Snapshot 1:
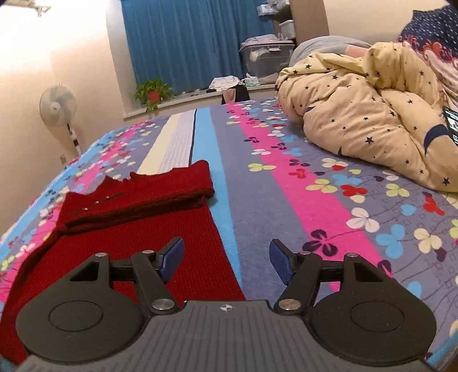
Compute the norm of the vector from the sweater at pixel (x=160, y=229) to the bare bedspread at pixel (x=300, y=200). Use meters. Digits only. 0.294
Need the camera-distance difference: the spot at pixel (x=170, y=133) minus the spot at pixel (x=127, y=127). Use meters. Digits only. -0.414
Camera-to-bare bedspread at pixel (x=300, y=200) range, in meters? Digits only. 0.438
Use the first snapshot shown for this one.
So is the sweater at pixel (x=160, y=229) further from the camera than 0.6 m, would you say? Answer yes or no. no
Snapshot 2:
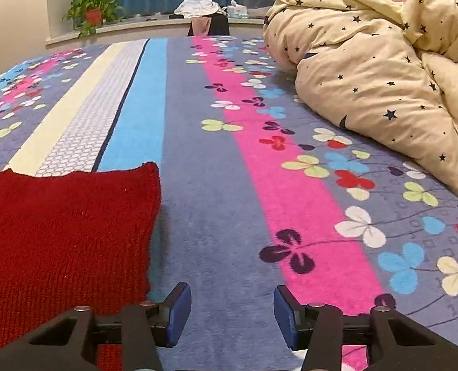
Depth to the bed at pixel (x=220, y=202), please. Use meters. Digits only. 0.375
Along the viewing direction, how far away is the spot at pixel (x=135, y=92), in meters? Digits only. 0.707
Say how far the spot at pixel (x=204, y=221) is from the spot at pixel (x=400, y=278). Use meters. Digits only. 0.240
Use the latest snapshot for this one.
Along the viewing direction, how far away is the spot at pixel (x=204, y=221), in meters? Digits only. 0.343
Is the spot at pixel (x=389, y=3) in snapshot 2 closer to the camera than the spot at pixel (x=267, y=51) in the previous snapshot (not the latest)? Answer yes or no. yes
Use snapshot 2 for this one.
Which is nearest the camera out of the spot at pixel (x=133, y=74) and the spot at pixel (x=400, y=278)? spot at pixel (x=400, y=278)
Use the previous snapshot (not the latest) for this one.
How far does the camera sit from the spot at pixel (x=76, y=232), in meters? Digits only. 0.422
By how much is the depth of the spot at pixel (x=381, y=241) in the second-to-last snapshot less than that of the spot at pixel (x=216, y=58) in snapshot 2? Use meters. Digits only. 0.762
